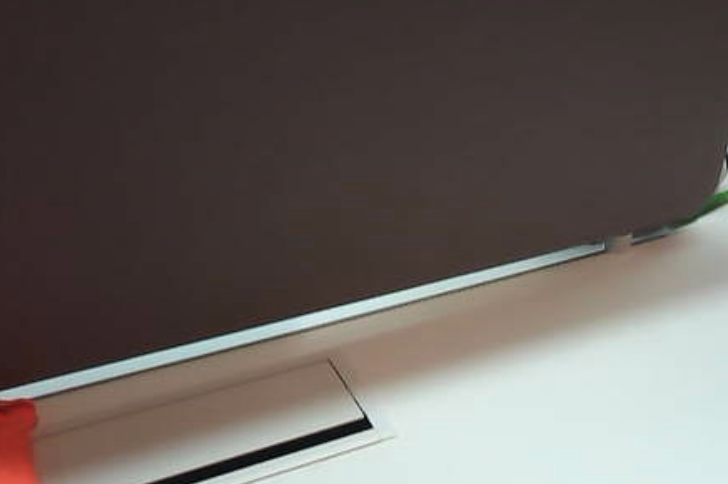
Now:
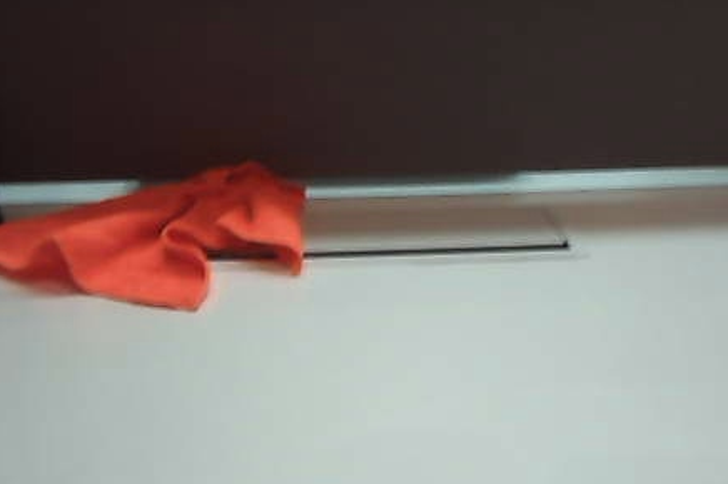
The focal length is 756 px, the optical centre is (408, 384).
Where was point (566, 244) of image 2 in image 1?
[364, 418]
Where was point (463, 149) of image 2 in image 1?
[221, 309]
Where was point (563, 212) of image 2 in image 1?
[351, 358]
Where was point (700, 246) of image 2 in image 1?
[502, 387]
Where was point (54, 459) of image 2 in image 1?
out of view
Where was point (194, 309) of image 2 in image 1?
out of view
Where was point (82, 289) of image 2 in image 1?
out of view
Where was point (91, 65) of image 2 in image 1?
out of view
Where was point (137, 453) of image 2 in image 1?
out of view
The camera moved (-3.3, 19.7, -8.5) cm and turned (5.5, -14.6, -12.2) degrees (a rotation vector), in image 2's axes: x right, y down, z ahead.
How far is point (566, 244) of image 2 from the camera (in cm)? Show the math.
Match in image 1: (364, 418)
Lens distortion: small
With the camera's turn undone = (364, 418) rotated by (-5.5, 14.6, 12.2) degrees = (543, 503)
Shift in y = 503 - 244 = 259 px
Pixels from centre = 503 - 384 = 119 px
Depth = (focal length * move down - pixels from centre * move ahead) / shift = (756 * 19.7 - 119 * (-8.5)) / 259 = (14893.2 - (-1011.5)) / 259 = 15904.7 / 259 = 61.4 cm
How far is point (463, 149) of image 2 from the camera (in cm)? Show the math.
Match in image 1: (221, 309)
Lens distortion: small
With the camera's turn undone = (221, 309) rotated by (-5.5, 14.6, 12.2) degrees = (428, 366)
Shift in y = 366 - 149 = 217 px
Pixels from centre = 366 - 384 = -18 px
Depth = (focal length * move down - pixels from centre * move ahead) / shift = (756 * 19.7 - (-18) * (-8.5)) / 217 = (14893.2 - 153) / 217 = 14740.2 / 217 = 67.9 cm
